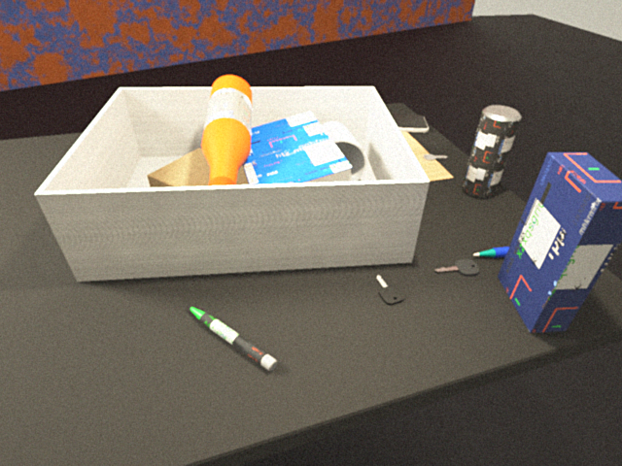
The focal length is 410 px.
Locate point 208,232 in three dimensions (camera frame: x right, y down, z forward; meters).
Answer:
(-0.113, -0.001, 0.460)

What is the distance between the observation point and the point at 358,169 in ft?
2.114

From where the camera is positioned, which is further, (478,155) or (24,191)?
(24,191)

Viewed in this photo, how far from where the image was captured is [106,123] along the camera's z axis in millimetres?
579

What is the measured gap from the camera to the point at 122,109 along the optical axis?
64.3 centimetres

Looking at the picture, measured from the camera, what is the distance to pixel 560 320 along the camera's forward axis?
42.0 centimetres

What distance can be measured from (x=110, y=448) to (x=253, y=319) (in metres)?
0.166

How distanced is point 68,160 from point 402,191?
0.374 m

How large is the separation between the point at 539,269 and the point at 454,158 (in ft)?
1.222

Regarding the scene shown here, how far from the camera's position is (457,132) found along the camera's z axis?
246.5 centimetres

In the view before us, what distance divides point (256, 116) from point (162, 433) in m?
0.495

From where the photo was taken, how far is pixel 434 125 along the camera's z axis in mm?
2538

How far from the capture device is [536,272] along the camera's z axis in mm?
414

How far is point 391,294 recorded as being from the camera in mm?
470

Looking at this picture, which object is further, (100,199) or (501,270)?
(501,270)

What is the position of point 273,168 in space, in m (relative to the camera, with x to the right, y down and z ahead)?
(-0.046, -0.081, 0.518)

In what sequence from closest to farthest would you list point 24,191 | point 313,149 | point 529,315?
1. point 529,315
2. point 313,149
3. point 24,191
